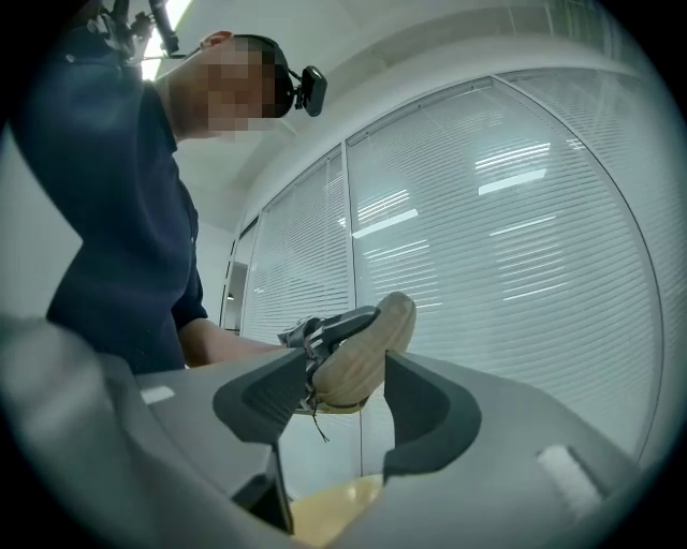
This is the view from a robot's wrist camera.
the spot at column 231, row 233 depth estimate	2.07 meters.
the spot at column 468, row 252 camera range	0.41 meters.
the spot at column 237, row 228 distance from lens	2.16 meters.
the spot at column 332, row 388 depth estimate	0.16 meters.
distance camera to the spot at column 235, row 230	2.13 meters.
the spot at column 245, row 150 camera range	1.71 meters.
the spot at column 332, row 388 to the spot at column 468, row 252 straight line	0.49 meters.
depth of the spot at column 243, row 238	2.13 meters.
